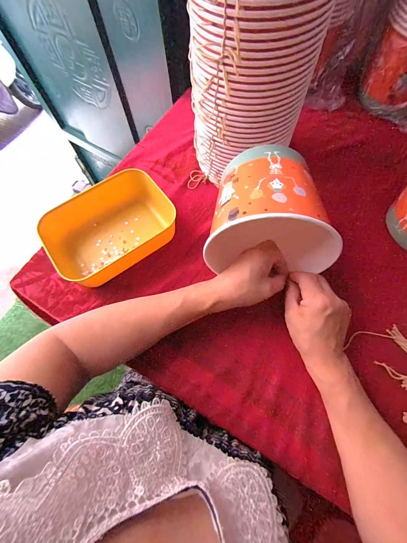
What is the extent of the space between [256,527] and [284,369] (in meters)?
0.17

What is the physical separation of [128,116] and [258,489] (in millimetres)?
921

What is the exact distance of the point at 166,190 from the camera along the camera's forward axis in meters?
0.46

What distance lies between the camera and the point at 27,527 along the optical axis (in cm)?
13.8

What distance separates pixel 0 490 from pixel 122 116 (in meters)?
0.91

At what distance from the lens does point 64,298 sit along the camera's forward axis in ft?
1.26

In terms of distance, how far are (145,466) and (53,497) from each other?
71 mm

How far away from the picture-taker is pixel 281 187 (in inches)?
10.81

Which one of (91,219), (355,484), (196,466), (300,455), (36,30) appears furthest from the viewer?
(36,30)

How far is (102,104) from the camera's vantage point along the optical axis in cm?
78.9

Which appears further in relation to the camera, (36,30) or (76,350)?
(36,30)

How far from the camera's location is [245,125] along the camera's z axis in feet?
1.18

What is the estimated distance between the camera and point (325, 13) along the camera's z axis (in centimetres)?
27.5

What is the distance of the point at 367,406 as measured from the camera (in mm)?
271

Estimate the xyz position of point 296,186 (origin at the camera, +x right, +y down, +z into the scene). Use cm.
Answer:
(10.6, -9.6, 27.7)

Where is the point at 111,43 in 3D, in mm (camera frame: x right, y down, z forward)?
(-222, -551, 590)

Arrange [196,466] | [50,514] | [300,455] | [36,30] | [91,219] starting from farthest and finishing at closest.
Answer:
1. [36,30]
2. [91,219]
3. [300,455]
4. [196,466]
5. [50,514]

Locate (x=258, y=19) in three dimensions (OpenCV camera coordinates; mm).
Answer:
(57, -260, 252)

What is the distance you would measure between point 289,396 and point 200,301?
0.18m

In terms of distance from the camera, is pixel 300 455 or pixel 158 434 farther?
pixel 300 455

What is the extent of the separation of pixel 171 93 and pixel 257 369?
626mm

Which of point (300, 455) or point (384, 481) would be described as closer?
point (384, 481)

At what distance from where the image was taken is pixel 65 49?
677 mm
